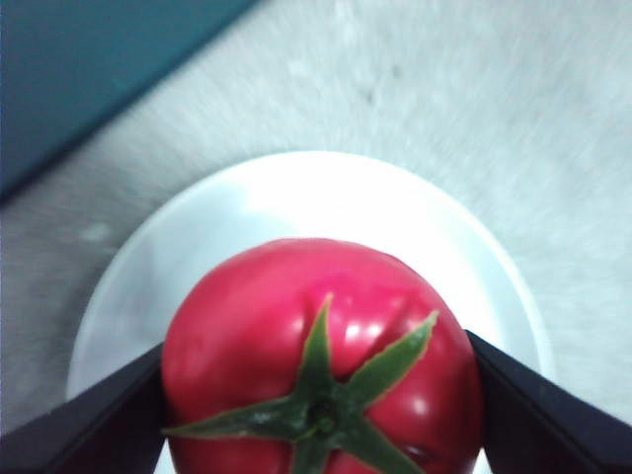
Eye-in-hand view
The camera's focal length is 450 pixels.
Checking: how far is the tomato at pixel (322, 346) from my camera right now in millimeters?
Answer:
98
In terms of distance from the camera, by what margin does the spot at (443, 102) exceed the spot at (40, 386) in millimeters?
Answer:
70
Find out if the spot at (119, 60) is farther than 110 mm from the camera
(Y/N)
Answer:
Y.
